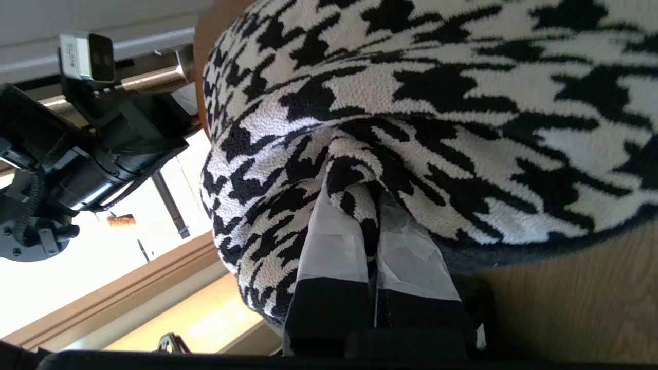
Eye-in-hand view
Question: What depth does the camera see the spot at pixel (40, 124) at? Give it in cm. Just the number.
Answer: 30.5

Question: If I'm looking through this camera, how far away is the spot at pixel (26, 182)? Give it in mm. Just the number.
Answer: 313

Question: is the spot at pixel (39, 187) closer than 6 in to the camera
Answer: no

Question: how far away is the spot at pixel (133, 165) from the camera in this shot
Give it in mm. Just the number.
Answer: 322

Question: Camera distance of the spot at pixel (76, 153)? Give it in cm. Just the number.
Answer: 31.8

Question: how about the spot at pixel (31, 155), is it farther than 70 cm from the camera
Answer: no

